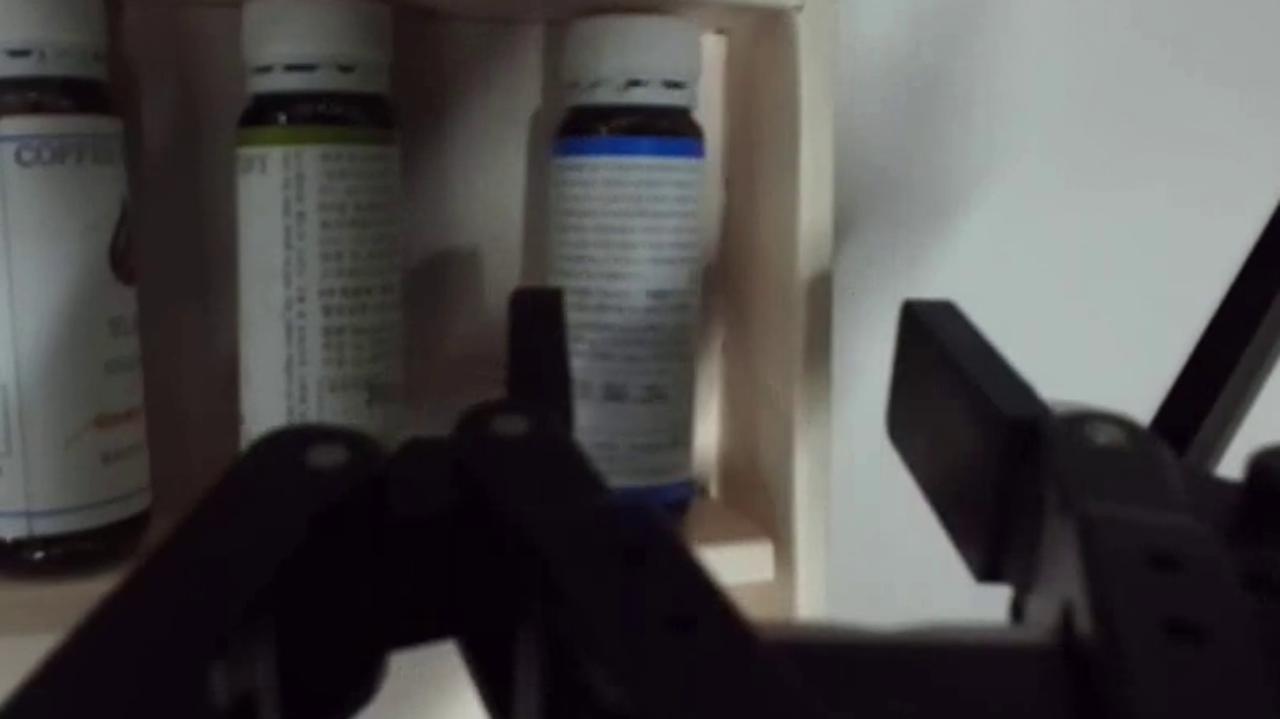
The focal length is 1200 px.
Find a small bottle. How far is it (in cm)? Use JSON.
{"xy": [315, 154], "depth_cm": 16.2}
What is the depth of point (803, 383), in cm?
18.4
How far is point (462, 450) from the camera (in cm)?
12.1
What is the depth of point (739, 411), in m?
0.198
